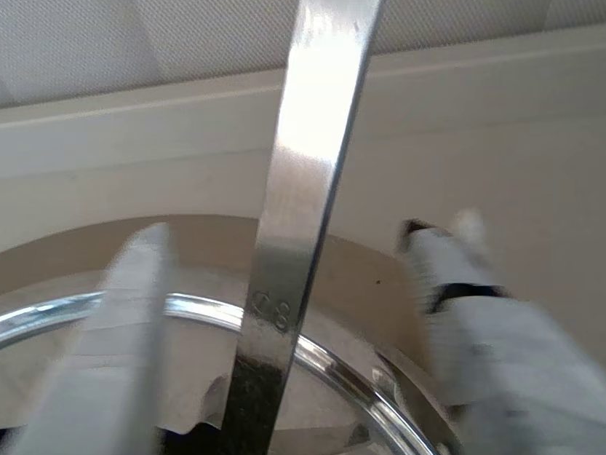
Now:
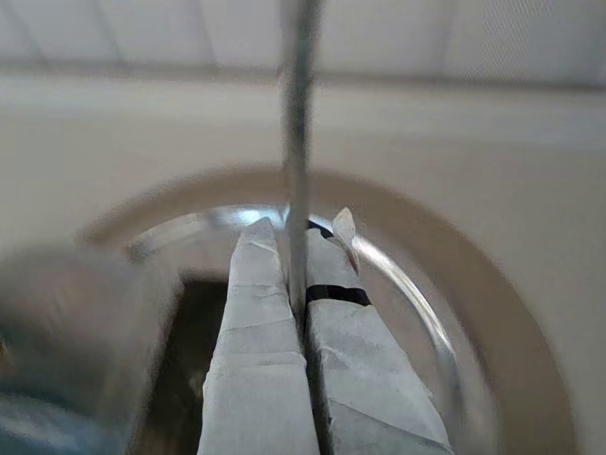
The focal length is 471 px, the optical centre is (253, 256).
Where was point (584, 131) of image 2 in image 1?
[554, 75]
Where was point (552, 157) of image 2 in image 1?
[520, 120]
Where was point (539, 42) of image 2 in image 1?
out of view
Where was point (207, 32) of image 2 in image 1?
out of view
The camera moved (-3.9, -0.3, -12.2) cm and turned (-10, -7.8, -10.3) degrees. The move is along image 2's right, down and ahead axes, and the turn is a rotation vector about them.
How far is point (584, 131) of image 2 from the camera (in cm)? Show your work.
Match in image 1: (554, 75)
Lens distortion: small
Corrected for the turn = (554, 75) rotated by (10, 7.8, 10.3) degrees = (728, 22)
Shift in x = 728 − 584 = 144 px
Pixels from centre = 728 − 253 = 475 px
Depth = (focal length × move right − pixels from centre × move ahead) ÷ shift = (471 × (-3.9) − 475 × (-12.2)) ÷ 144 = (-1836.9 − (-5795)) ÷ 144 = 3958.1 ÷ 144 = 27.5 cm
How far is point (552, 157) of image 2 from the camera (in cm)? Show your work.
Match in image 1: (520, 120)
Lens distortion: small
Corrected for the turn = (520, 120) rotated by (10, 7.8, 10.3) degrees = (666, 73)
Shift in x = 666 − 552 = 114 px
Pixels from centre = 666 − 253 = 413 px
Depth = (focal length × move right − pixels from centre × move ahead) ÷ shift = (471 × (-3.9) − 413 × (-12.2)) ÷ 114 = (-1836.9 − (-5038.6)) ÷ 114 = 3201.7 ÷ 114 = 28.1 cm
